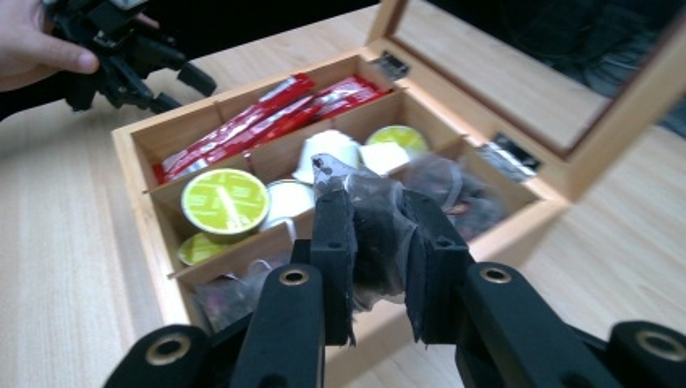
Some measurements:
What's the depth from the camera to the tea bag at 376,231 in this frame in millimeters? It's about 91 mm away.
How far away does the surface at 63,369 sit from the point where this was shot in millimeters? Close to 228 mm.
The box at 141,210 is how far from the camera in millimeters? 215 mm from the camera.
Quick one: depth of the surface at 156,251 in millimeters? Roughly 196 mm.
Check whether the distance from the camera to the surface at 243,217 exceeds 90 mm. Yes.
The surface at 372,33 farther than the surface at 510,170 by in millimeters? The surface at 372,33 is farther by 96 mm.
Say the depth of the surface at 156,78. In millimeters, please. Approximately 448 mm.
